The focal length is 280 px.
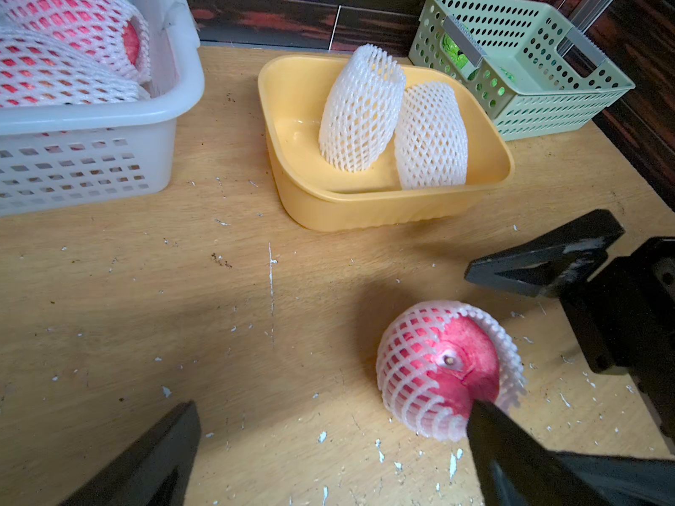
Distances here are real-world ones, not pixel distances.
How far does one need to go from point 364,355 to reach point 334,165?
18.2 cm

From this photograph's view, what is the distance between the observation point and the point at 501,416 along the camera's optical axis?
85 mm

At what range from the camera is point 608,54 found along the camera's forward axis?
55.3 cm

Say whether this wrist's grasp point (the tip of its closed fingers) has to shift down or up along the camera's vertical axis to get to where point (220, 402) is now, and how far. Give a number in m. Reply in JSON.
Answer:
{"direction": "down", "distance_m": 0.042}

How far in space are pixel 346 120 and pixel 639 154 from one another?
24.19 inches

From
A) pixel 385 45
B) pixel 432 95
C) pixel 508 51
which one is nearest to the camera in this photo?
pixel 432 95

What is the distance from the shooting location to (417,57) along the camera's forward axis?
44.3 cm

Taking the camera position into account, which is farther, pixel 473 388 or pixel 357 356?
pixel 357 356

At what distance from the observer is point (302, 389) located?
203mm

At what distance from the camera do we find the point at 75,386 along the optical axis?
0.166 metres

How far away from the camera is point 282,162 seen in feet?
0.679

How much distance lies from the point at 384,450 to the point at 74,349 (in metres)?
0.215

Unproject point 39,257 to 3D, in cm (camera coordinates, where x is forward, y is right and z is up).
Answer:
(19.0, -20.7, -0.3)

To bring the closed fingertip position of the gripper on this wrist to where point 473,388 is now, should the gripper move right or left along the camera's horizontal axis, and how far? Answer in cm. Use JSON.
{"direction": "right", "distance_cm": 7.5}

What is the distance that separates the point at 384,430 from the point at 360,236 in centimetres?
15.4

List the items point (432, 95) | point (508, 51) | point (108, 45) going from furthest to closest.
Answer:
1. point (508, 51)
2. point (432, 95)
3. point (108, 45)

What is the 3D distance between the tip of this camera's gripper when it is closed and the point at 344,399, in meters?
0.124

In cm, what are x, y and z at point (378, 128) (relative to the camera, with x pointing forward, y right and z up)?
(26.4, 3.8, 10.7)

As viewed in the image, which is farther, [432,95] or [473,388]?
[432,95]

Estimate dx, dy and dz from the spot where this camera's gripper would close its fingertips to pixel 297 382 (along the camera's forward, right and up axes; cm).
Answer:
(10.9, -2.6, -3.6)

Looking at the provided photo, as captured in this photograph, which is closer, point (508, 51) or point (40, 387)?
point (40, 387)

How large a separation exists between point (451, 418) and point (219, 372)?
0.147 metres

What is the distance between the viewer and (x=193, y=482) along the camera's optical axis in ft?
0.536

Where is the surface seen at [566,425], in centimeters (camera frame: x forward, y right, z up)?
(25.3, 20.0, -14.2)

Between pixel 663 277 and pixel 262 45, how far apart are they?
1.495ft

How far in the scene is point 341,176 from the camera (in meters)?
0.300

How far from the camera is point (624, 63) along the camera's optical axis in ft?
1.759
